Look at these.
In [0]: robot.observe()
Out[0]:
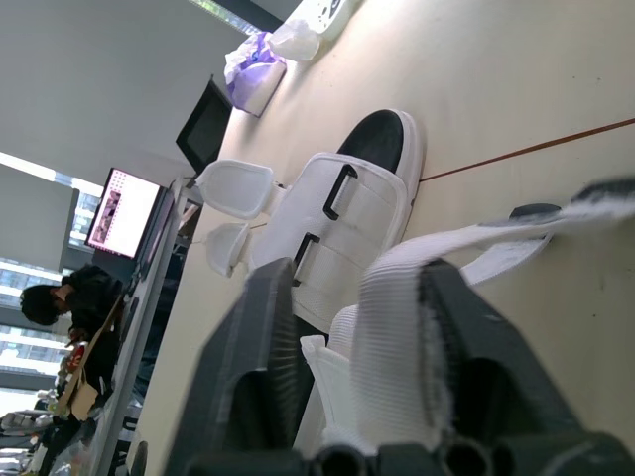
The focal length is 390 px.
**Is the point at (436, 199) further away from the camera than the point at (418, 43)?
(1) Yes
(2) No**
2

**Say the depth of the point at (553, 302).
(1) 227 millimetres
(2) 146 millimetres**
2

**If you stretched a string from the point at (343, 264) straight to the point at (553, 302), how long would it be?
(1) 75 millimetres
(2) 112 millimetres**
2

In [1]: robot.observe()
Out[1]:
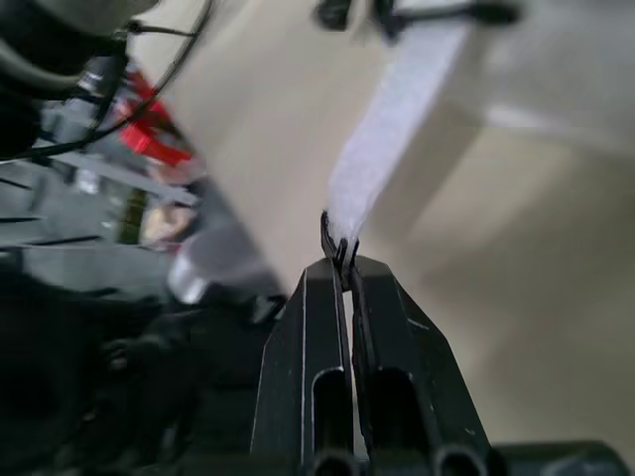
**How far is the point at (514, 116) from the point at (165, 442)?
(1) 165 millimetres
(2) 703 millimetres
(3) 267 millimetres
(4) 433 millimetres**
3

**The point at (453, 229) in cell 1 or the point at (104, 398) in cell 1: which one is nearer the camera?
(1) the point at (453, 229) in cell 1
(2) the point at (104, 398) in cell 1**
1

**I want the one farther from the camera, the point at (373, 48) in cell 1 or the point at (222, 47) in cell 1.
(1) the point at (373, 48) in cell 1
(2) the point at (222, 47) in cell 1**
2

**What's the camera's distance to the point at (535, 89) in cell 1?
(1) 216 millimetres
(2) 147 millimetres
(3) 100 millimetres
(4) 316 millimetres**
3

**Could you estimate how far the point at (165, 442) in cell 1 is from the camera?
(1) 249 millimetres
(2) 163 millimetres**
1

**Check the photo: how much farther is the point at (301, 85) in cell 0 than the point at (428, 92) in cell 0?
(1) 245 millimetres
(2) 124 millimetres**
1

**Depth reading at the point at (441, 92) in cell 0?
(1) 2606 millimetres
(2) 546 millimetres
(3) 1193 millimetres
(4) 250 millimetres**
4

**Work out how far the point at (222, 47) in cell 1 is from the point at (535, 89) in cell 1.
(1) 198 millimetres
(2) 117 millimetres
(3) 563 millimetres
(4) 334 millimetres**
1

